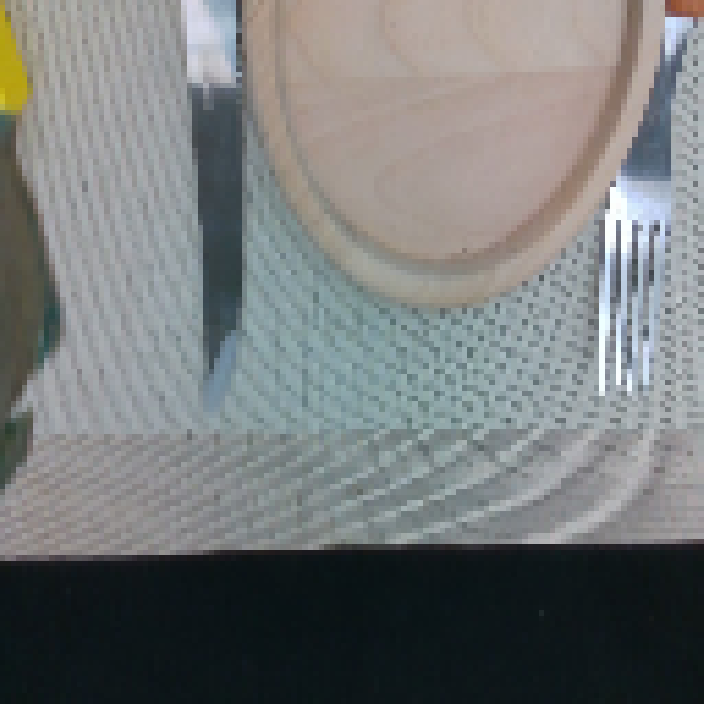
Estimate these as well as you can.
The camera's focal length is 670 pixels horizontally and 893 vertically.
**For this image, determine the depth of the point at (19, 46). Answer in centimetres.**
21.6cm.

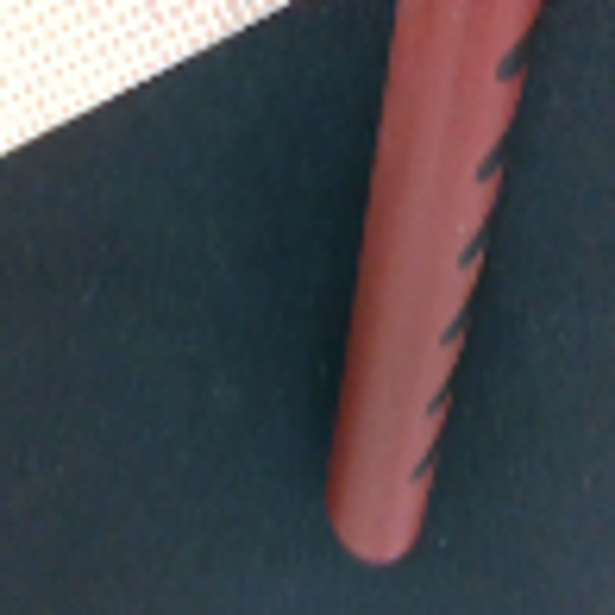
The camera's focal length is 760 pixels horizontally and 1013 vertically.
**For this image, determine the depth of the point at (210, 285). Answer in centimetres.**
12.3cm.

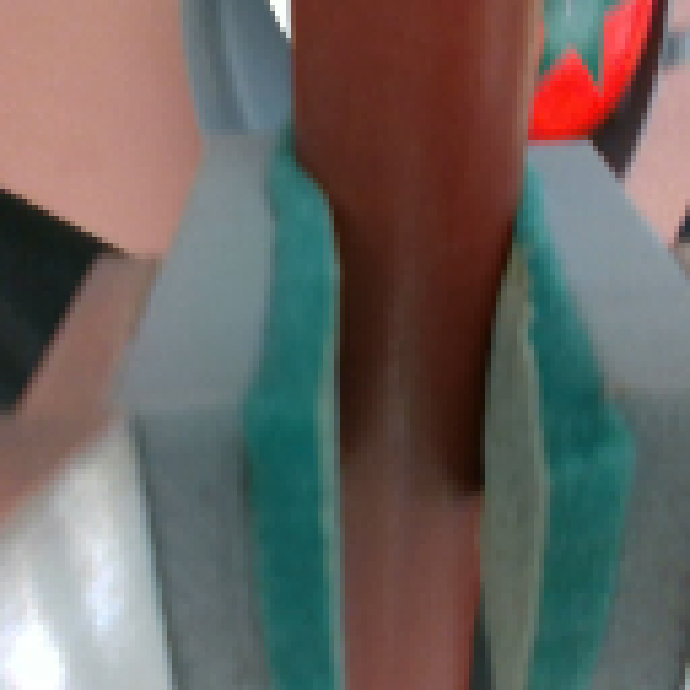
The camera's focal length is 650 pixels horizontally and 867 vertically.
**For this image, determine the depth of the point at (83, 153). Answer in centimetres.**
21.3cm.

